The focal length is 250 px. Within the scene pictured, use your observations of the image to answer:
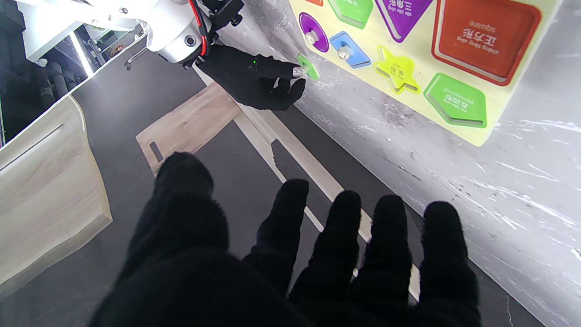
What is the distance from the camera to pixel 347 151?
0.576m

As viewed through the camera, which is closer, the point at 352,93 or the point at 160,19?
the point at 160,19

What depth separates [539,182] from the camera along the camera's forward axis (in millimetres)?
175

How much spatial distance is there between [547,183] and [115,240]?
872mm

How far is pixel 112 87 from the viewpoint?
934mm

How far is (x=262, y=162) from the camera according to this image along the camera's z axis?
2.123 ft

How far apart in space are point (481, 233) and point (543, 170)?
0.188 m

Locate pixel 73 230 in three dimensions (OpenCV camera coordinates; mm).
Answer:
(-650, 207, 724)

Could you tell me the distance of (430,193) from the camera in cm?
35.5

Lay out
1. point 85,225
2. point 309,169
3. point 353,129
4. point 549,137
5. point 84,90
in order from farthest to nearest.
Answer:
point 84,90 → point 85,225 → point 309,169 → point 353,129 → point 549,137

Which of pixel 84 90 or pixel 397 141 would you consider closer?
pixel 397 141

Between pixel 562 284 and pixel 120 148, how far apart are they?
101.7 centimetres

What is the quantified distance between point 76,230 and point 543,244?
1007 mm

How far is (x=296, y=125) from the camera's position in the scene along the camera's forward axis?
0.651 m

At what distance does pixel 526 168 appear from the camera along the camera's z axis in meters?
0.175

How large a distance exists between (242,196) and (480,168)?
51.0 cm

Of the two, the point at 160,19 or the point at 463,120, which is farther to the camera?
the point at 160,19

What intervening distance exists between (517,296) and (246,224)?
0.512 m

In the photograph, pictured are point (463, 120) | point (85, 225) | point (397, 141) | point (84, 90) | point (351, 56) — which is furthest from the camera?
point (84, 90)

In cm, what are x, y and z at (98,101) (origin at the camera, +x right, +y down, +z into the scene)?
(-73.5, -22.1, 92.7)

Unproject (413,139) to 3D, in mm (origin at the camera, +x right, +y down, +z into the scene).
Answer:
(137, -24, 281)

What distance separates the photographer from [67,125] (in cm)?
91.3

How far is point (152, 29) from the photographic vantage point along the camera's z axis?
27.1 centimetres
